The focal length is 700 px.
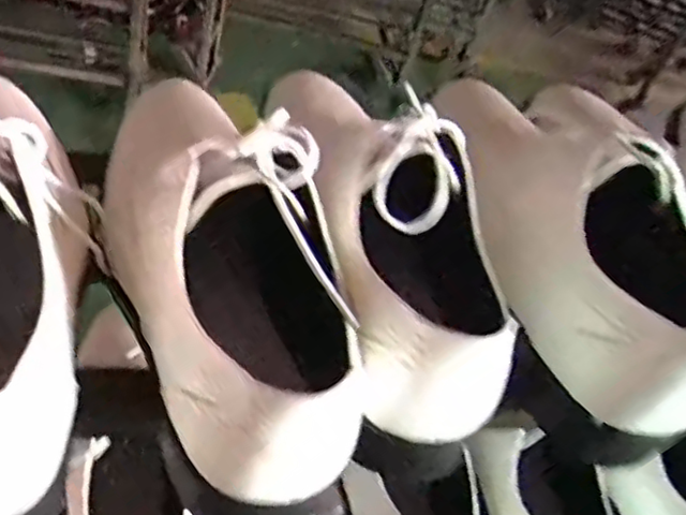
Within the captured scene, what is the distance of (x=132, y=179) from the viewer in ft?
1.20

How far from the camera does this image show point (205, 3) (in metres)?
2.58

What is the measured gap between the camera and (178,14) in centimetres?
254.5

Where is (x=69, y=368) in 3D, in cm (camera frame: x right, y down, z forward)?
(-10.9, 4.4, 26.5)

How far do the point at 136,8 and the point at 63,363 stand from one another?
2364 millimetres

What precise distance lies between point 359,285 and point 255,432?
0.279ft

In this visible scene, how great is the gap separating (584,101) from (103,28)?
94.85 inches

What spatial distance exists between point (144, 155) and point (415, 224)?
0.15 m

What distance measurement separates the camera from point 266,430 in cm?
24.4

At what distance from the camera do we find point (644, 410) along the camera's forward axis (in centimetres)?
34.3

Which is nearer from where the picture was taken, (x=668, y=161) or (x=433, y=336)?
(x=433, y=336)

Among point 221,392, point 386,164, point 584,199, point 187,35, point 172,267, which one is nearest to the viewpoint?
point 221,392

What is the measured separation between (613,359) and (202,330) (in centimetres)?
19.2

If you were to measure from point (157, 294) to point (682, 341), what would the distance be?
224 mm

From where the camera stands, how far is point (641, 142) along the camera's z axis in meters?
0.37

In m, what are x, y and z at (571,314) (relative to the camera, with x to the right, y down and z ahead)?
(0.106, 0.028, 0.351)

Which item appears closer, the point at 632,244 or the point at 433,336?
the point at 433,336

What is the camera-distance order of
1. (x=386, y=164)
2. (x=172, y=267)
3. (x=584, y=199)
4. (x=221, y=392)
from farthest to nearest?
(x=584, y=199) → (x=386, y=164) → (x=172, y=267) → (x=221, y=392)

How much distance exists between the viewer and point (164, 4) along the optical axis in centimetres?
247.4

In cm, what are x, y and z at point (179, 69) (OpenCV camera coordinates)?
(-63.4, -72.5, 265.1)

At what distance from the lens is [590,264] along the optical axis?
1.152ft

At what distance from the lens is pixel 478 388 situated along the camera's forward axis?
0.30 meters

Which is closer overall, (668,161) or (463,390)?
(463,390)
